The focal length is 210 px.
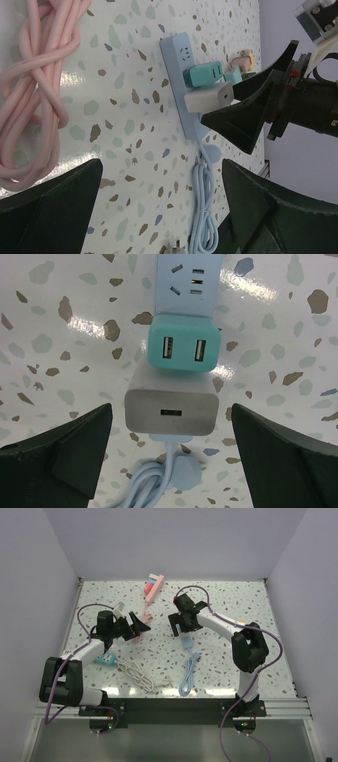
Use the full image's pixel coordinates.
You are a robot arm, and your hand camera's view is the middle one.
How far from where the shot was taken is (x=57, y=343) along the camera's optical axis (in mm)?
187

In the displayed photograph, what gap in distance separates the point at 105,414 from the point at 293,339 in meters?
0.171

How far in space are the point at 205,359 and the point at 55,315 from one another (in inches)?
5.51

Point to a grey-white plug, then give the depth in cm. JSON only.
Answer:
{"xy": [171, 410], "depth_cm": 12.0}

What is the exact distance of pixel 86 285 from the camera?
16.5 cm

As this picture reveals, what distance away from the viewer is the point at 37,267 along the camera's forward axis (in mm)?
159

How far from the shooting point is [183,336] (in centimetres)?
11.1

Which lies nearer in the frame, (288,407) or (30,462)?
(30,462)

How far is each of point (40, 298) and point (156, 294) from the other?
0.100 m

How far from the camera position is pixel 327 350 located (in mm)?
191

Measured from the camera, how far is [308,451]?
0.222 feet

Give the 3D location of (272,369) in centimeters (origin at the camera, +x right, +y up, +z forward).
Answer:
(9.6, 1.4, 20.0)

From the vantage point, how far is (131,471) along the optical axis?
10.33 inches

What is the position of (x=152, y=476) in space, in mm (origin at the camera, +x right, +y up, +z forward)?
(-25, -111, 250)

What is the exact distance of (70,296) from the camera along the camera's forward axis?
0.554 feet

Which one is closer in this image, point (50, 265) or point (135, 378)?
point (135, 378)

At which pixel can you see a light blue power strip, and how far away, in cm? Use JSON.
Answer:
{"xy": [187, 278], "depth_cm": 14.2}

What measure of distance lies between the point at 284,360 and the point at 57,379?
0.722ft

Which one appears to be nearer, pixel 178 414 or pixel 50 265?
pixel 178 414

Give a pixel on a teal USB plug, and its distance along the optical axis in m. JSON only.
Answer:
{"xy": [182, 347], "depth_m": 0.114}
